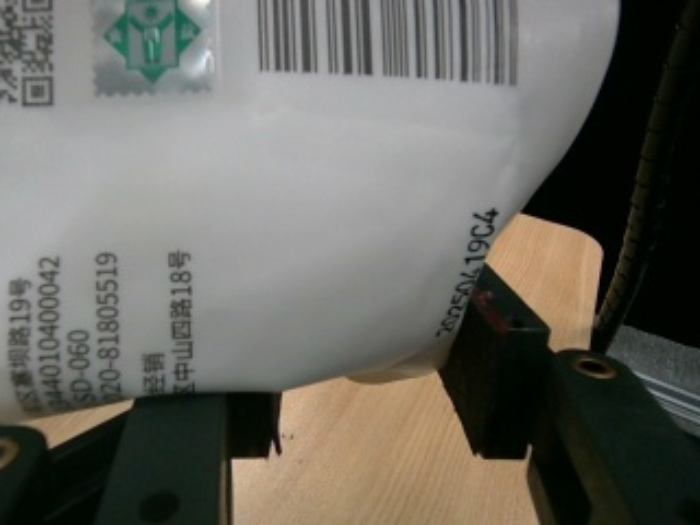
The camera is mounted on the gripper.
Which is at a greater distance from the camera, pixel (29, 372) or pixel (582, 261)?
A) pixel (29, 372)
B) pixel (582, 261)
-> B)
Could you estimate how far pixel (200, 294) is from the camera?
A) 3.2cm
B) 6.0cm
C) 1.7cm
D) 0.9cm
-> B)
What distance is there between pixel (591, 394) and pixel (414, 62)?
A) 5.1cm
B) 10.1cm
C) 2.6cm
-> A)
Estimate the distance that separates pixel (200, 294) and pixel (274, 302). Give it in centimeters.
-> 1.0cm
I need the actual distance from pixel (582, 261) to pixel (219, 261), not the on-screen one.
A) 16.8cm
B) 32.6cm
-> B)
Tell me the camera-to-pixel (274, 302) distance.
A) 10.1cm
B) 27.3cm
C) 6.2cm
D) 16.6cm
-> C)
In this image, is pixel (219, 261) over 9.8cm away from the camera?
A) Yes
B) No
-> B)
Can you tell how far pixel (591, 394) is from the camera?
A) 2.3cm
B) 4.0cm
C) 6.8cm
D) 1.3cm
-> C)
